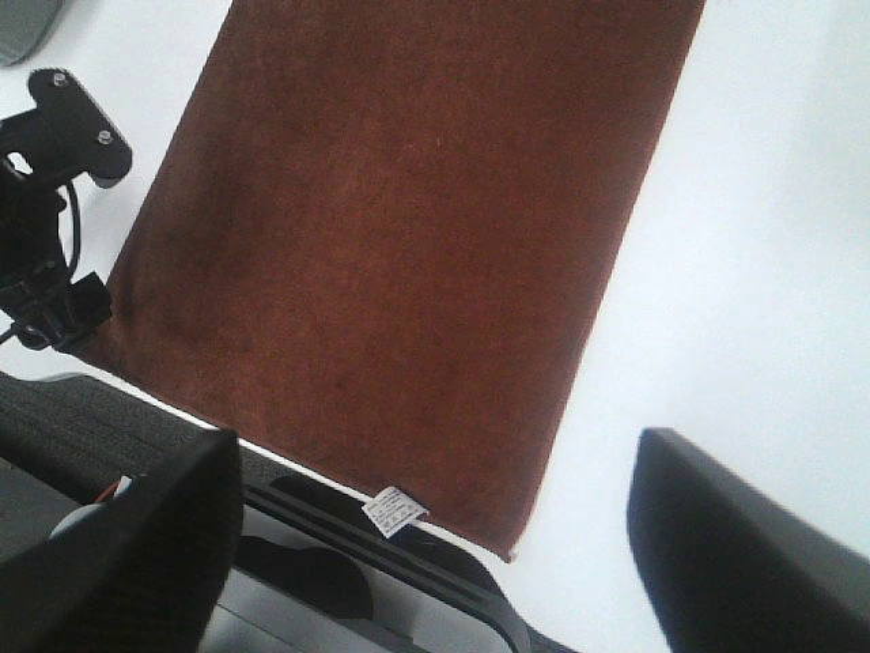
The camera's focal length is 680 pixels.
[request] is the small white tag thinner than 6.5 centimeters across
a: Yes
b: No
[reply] a
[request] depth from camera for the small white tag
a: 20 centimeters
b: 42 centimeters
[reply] b
